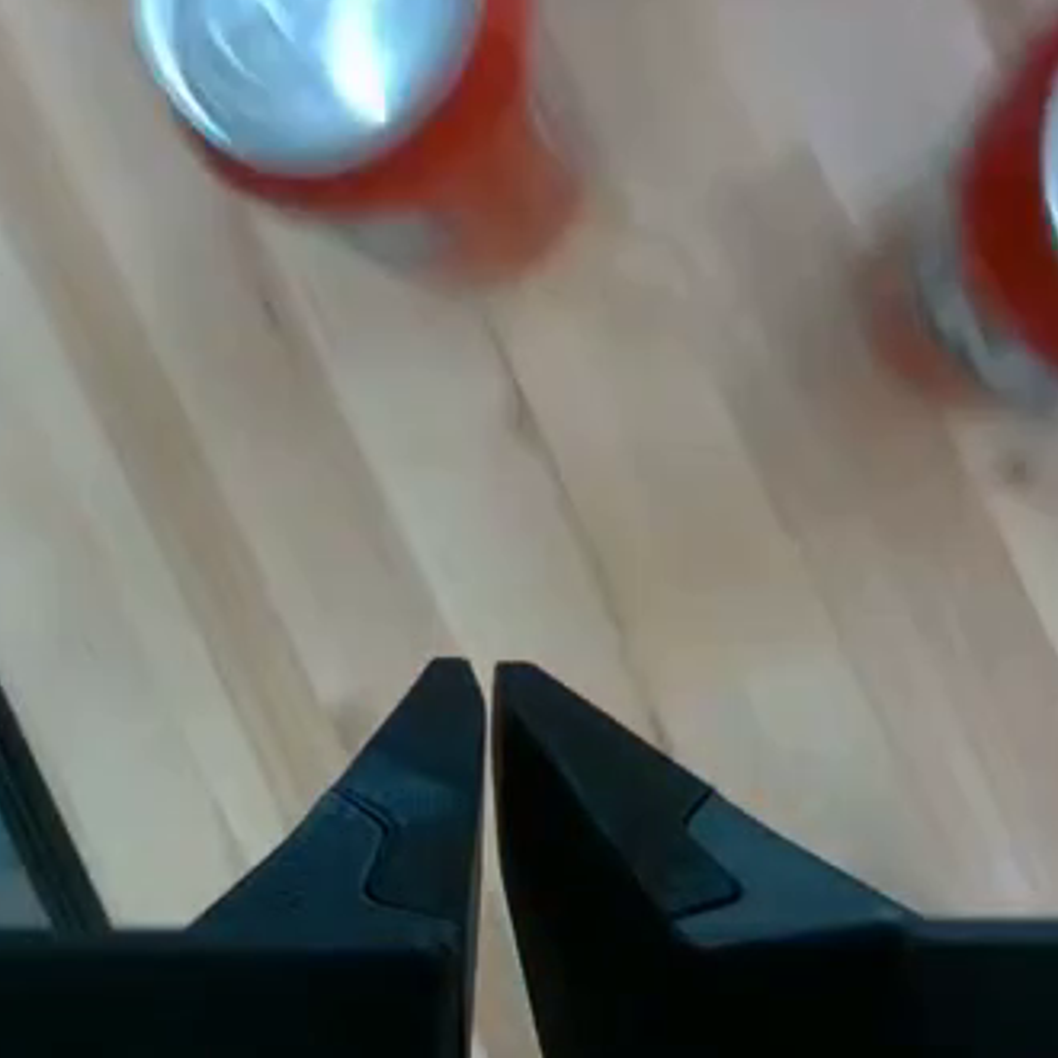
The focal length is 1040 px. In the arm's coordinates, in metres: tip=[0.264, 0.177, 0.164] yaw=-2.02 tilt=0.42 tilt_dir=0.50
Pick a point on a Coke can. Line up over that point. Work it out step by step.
Coke can: pixel (341, 75)
Spot straight below the gripper: (670, 534)
Gap right in the picture: about -0.039 m
Gap up in the picture: about 0.081 m
Picture right, in the arm's axes = (cos(yaw), sin(yaw)) = (cos(-2.02), sin(-2.02)) = (-0.434, -0.901)
Picture up, in the arm's axes = (-sin(yaw), cos(yaw)) = (0.901, -0.434)
Move = gap right * picture right + gap up * picture up = -0.039 * (-0.434, -0.901) + 0.081 * (0.901, -0.434) = (0.090, 0.000) m
Target = tip + move = (0.264, 0.177) + (0.090, 0.000) = (0.354, 0.177) m
Distance to move = sqrt(0.090^2 + 0.000^2) = 0.090 m
Lined up before the move (within 0.02 m)? 0.090 >= 0.02, so no
